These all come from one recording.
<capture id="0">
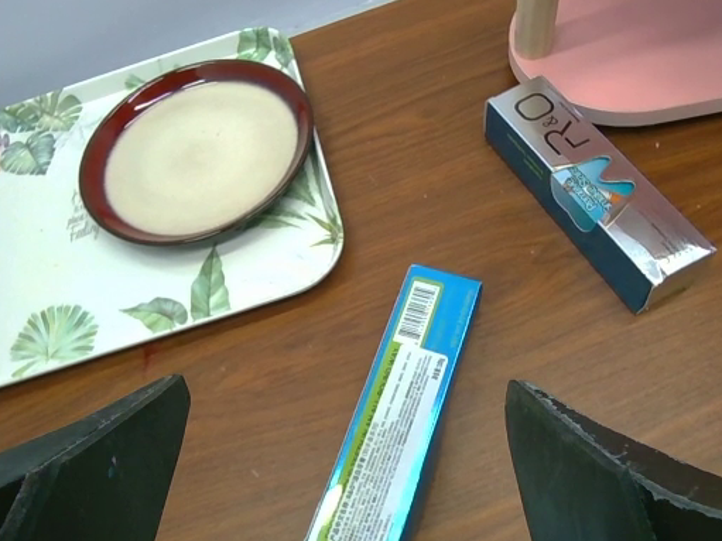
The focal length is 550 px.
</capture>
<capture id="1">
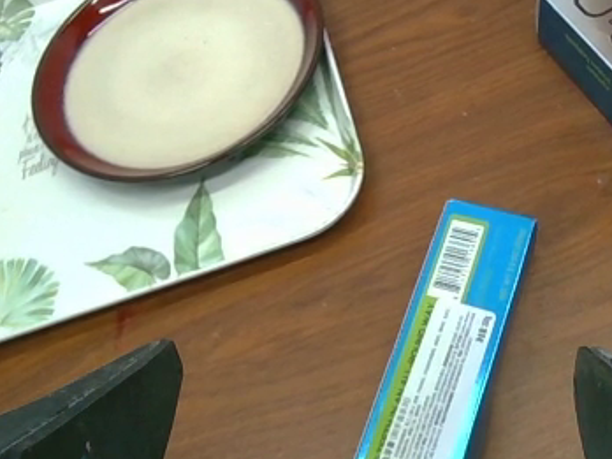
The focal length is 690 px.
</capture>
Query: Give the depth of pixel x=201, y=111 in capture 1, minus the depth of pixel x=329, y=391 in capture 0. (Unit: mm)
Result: 98
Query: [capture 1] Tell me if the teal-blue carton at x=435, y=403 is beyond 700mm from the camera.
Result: No
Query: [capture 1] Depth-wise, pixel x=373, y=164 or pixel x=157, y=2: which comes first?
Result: pixel x=373, y=164
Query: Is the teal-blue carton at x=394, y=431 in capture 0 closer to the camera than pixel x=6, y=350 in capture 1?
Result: Yes
